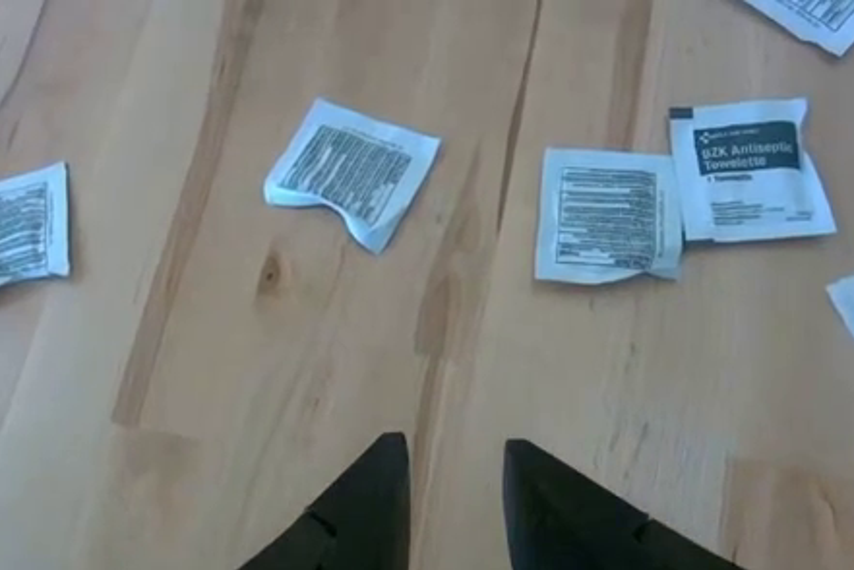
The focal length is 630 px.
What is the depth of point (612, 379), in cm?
21.6
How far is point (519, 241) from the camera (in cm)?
23.3
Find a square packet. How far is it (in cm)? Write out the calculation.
Pixel: (750, 181)
Edges: (678, 179), (813, 166)
Apparent span = sqrt((813 - 678)^2 + (179 - 166)^2) = 136 px
Actual span ≈ 4.7 cm
Depth = focal length * actual span / apparent span = 630 * 4.7 / 136 = 21.8 cm
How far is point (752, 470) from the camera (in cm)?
20.3
